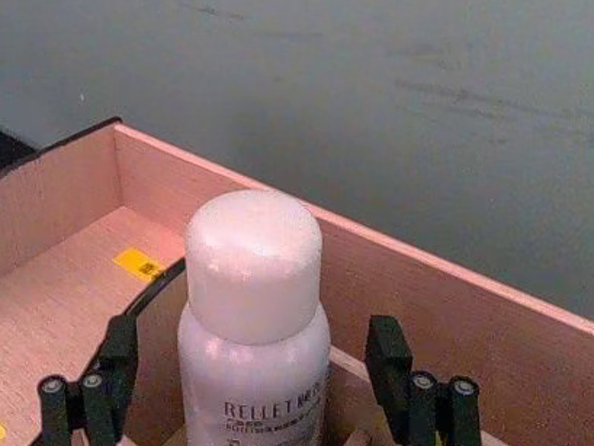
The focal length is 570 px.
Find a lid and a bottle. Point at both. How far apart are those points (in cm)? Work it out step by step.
Lid: pixel (253, 243), depth: about 14.0 cm
Bottle: pixel (253, 327), depth: about 14.3 cm
Gap in the image plane: about 2.2 cm
Depth gap = 14.3 - 14.0 = 0.3 cm
Straight-line distance = sqrt(gap in the image plane^2 + depth gap^2) = sqrt(2.2^2 + 0.3^2) = 2.2 cm
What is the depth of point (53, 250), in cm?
30.7
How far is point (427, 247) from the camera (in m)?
0.331
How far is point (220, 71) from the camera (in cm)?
37.8
